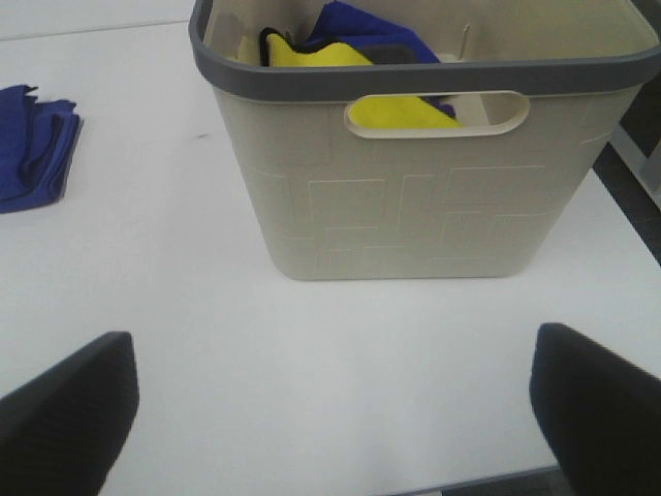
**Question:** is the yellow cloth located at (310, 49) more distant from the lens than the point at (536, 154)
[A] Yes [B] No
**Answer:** [A] Yes

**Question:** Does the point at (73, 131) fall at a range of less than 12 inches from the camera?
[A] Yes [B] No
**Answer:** [B] No

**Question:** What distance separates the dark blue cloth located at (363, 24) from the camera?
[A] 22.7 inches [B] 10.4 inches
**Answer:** [A] 22.7 inches

